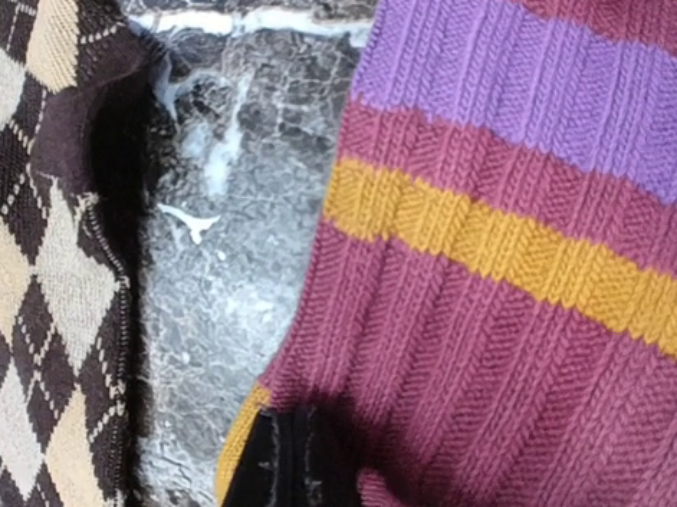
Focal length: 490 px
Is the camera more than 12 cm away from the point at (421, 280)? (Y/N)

N.

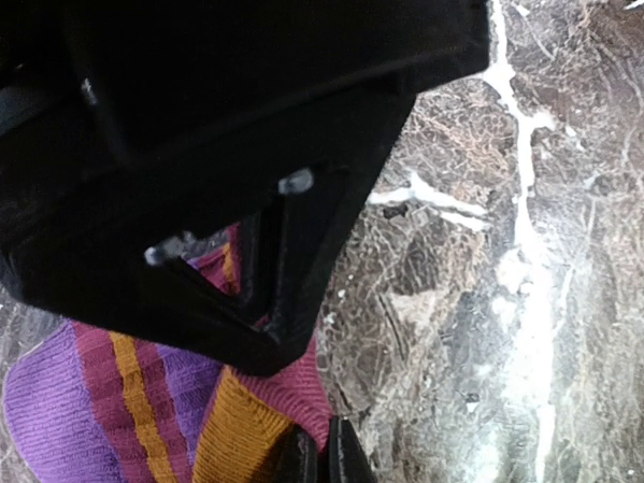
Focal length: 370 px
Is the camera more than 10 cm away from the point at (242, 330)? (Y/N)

N.

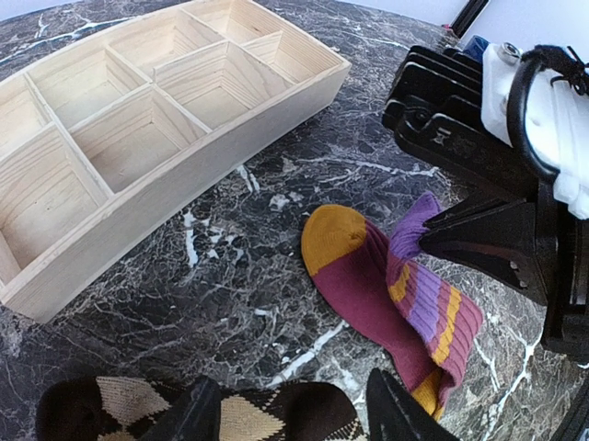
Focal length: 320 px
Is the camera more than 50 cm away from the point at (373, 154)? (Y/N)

N.

